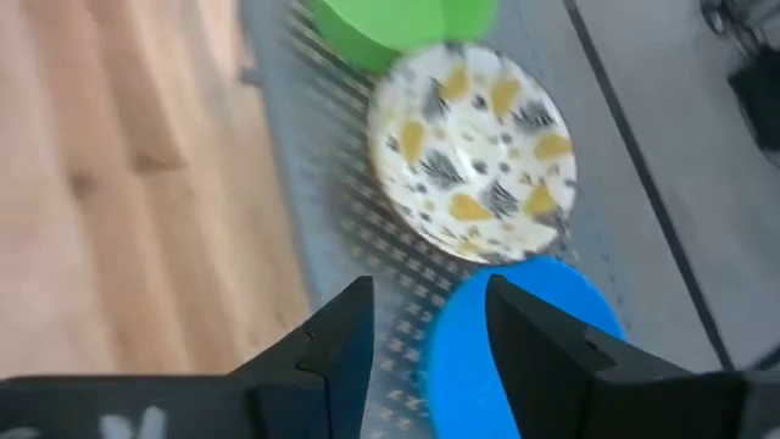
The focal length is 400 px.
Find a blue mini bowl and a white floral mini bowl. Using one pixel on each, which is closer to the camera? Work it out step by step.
Blue mini bowl: at (485, 407), depth ~ 20.4 cm
White floral mini bowl: at (472, 151), depth ~ 24.0 cm
Comparison: 20.4 < 24.0
Answer: blue mini bowl
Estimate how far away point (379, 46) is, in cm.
21.7
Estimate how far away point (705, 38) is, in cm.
207.4
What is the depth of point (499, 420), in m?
0.21
